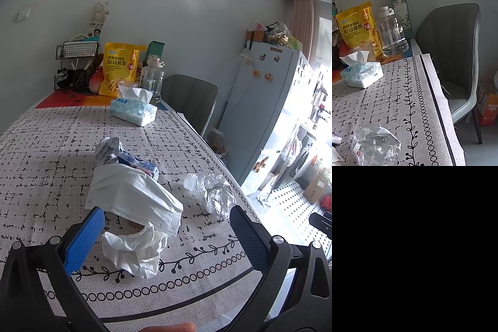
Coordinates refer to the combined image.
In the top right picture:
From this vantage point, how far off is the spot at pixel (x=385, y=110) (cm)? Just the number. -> 41.5
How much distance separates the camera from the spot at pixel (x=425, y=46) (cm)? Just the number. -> 113.0
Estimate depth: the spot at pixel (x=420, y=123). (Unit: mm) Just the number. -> 336
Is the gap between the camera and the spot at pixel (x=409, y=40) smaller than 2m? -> yep
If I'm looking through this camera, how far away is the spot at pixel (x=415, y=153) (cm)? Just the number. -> 26.9
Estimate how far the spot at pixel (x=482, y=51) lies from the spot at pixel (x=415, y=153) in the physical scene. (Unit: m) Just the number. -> 1.136
